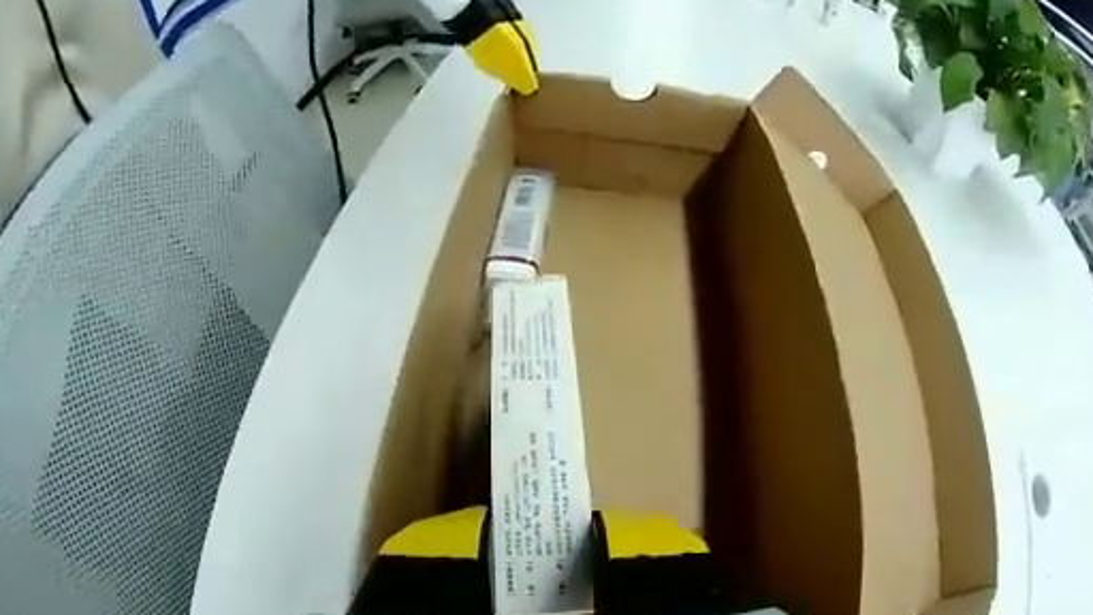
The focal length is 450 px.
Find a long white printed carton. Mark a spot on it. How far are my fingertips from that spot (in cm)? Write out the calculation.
Where the fingertips would meet: at (581, 498), depth ≈ 12.8 cm
Long white printed carton: at (539, 447), depth ≈ 12.2 cm
Ahead = object depth - fingertip depth = 12.2 - 12.8 = -0.6 cm
Right of the fingertips ≈ -1.3 cm
Down from the fingertips ≈ -1.8 cm
Straight-line distance = √(ahead² + right² + down²) = √((-0.6)² + (-1.3)² + (-1.8)²) = 2.3 cm
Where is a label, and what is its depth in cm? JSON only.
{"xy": [519, 221], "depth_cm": 25.4}
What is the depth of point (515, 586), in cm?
9.8
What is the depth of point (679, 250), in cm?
28.0
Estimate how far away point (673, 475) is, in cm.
20.1
